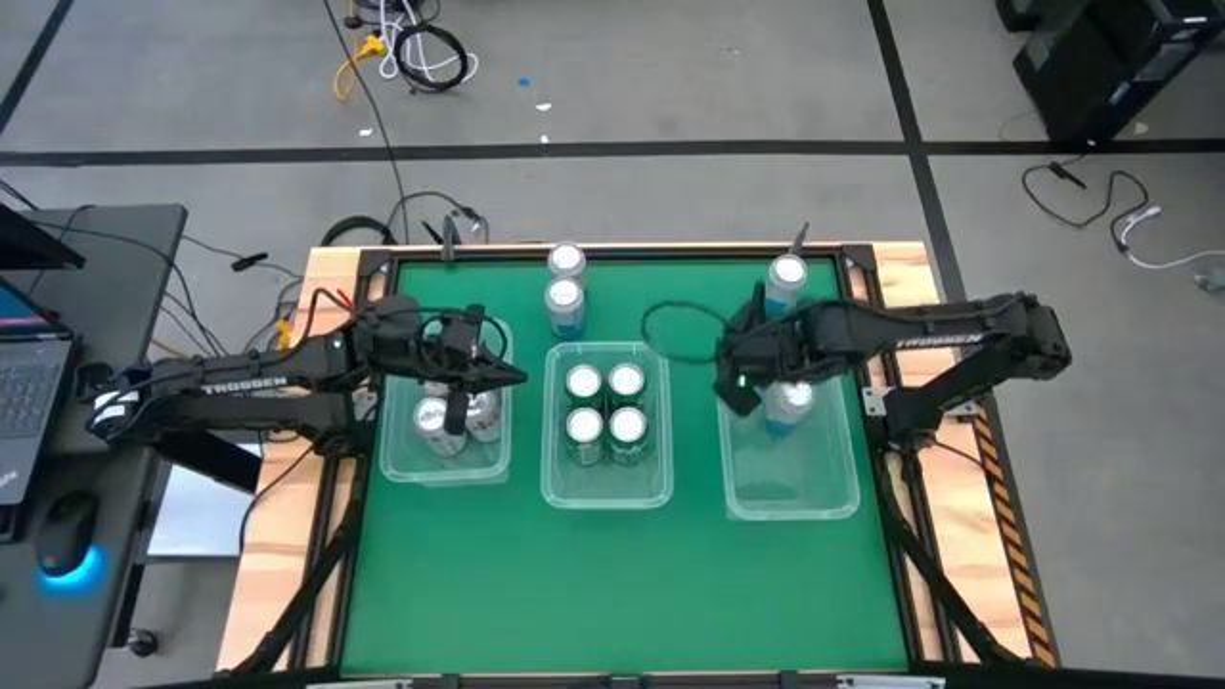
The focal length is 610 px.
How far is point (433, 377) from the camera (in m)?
0.82
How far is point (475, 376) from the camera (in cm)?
82.0
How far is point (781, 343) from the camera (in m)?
0.69
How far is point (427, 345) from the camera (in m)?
0.82
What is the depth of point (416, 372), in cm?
81.3
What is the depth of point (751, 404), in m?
0.81
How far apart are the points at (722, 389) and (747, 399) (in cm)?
3.6
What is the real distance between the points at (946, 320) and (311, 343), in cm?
74.7
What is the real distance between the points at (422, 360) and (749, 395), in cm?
43.3
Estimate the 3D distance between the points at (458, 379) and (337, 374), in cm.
15.0
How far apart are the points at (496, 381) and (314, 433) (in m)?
0.29
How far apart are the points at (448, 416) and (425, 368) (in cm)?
8.0
